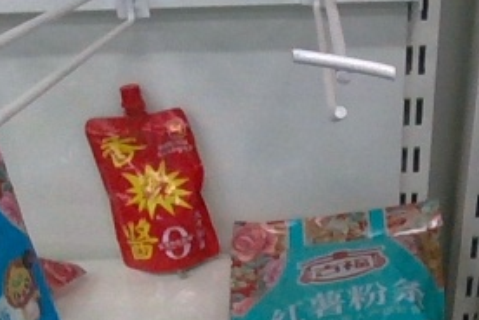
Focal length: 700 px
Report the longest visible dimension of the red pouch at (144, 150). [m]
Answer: approx. 0.18 meters
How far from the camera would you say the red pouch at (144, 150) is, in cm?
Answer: approx. 62 centimeters
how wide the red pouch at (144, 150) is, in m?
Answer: approx. 0.09 meters
